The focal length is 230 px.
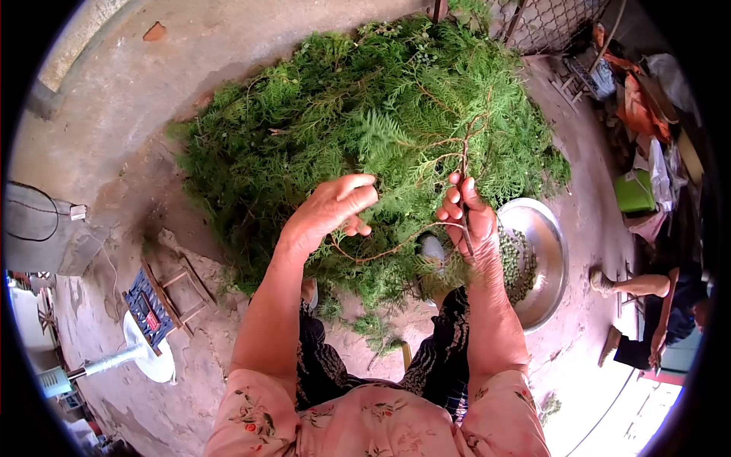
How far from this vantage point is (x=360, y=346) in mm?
721

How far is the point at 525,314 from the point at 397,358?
0.508 meters

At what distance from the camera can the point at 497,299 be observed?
27.4cm

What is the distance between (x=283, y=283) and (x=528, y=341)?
40.18 inches

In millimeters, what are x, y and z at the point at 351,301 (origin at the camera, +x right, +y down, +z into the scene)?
(-32, 244, 745)

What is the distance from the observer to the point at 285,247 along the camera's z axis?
265 mm

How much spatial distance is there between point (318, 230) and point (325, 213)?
2.2 cm

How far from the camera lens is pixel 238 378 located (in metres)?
0.214

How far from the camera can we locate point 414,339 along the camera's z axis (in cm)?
72.8

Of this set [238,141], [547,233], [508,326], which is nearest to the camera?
[508,326]

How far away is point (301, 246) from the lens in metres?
0.270

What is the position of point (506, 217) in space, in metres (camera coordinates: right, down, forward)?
(0.561, -0.037, 0.776)

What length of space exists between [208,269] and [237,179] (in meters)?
0.402

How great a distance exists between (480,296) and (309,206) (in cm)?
26.1

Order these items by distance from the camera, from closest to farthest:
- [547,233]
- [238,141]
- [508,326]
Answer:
[508,326] → [238,141] → [547,233]

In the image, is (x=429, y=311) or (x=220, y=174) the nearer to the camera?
(x=220, y=174)

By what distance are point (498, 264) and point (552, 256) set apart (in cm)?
69.5

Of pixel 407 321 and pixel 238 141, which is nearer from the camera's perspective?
pixel 238 141

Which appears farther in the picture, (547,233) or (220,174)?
(547,233)

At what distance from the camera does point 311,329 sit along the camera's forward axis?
1.260 ft

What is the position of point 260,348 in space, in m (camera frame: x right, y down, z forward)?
(-0.126, 0.153, 0.246)

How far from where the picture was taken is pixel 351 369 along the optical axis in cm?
71.7

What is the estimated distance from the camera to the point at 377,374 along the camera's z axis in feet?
2.337
